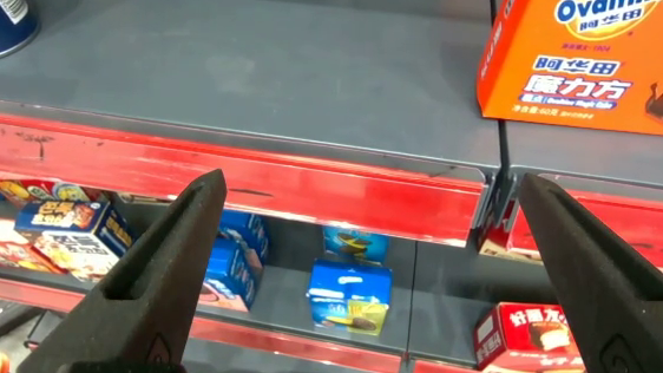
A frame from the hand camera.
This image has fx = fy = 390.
How far away does the orange box seen at (585, 54) sit from the point where this was shot? The orange box seen at (585, 54) lies at roughly 181 mm from the camera.
How far away does the surface at (301, 249) sit from the point where this was shot? The surface at (301, 249) lies at roughly 631 mm from the camera.
How far away does the surface at (488, 264) sit from the point where this was shot? The surface at (488, 264) lies at roughly 613 mm from the camera.
How far away does the surface at (199, 73) sit from the point where this was shot? The surface at (199, 73) lies at roughly 264 mm from the camera.
How far away does the surface at (375, 158) sit from the point where this was shot? The surface at (375, 158) lies at roughly 225 mm from the camera.
How far away does the surface at (387, 113) sit from the point where this was shot? The surface at (387, 113) lies at roughly 240 mm from the camera.
How far away from the viewer does the surface at (317, 216) sit? From where the picture was taken, the surface at (317, 216) is about 234 mm away.
